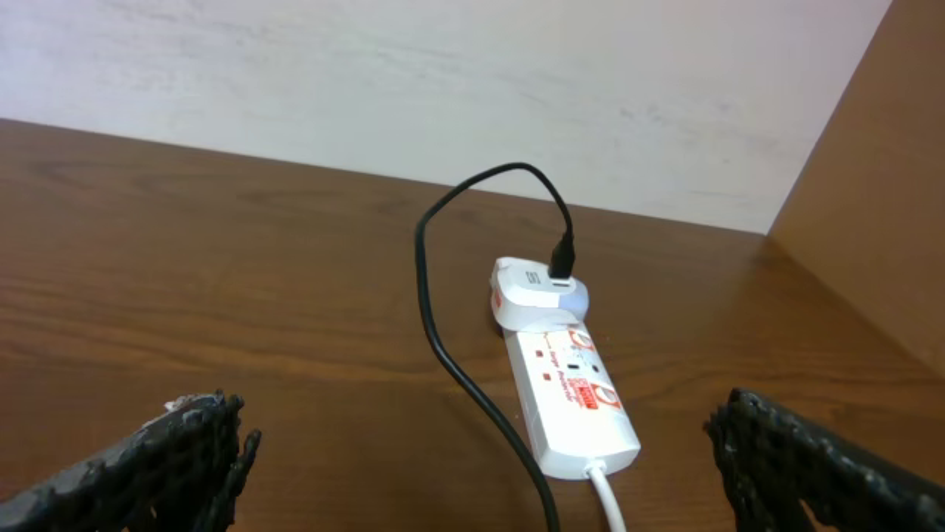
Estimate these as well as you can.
**Question:** To line the hand up with the white lead at 606,500, how far left or right, and how far up or down? Round it. Spell it out.
**Answer:** seven centimetres right; fourteen centimetres down

**Question:** How far forward must the end effector still travel before its fingertips draw even with the white adapter at 533,290? Round it. Spell it out.
**Answer:** twenty-four centimetres

**Question:** So is the white adapter at 533,290 left of the fingers, or right of them?
**Answer:** right

**Question:** The white lead at 606,500: still ahead of the fingertips after they advance 7 centimetres in the direction they face? Write 1 for yes and 0 for no.
**Answer:** 1

